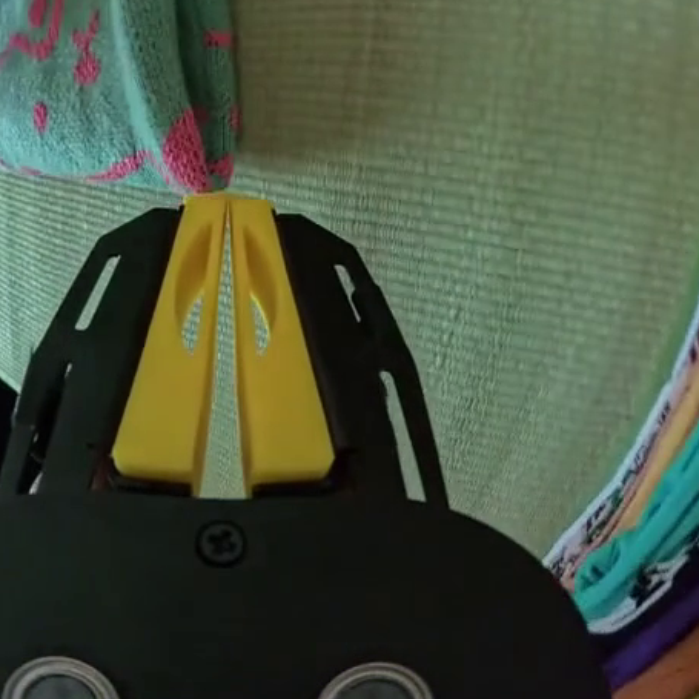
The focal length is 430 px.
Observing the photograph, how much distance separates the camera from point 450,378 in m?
0.241

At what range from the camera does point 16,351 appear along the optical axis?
0.350m

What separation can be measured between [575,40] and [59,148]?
0.919 feet

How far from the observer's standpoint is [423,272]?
219mm

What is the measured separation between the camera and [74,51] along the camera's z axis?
16.0 centimetres

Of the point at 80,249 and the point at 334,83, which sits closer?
the point at 334,83

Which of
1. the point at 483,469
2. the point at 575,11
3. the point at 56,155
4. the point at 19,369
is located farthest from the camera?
the point at 19,369

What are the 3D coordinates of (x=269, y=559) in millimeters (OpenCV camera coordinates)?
(-8, 27, 53)

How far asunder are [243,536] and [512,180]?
0.188 metres

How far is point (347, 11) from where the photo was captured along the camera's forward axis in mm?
165

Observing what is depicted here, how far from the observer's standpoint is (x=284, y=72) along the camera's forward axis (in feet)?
0.612

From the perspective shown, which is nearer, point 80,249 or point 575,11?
point 575,11

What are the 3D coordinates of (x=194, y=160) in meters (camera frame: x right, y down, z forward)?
(-0.074, -0.090, 0.185)

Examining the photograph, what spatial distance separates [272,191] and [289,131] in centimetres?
3.4

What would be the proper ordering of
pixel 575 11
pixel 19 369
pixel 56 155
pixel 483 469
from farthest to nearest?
pixel 19 369, pixel 483 469, pixel 56 155, pixel 575 11

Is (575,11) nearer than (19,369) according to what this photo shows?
Yes

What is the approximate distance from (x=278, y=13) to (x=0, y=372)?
453 mm

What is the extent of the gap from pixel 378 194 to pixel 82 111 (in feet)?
0.551

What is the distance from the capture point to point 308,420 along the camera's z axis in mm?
75

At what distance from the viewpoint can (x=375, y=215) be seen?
212 millimetres

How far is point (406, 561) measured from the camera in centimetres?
5.8

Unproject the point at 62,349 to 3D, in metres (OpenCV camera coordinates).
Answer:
(-0.052, 0.003, 0.069)
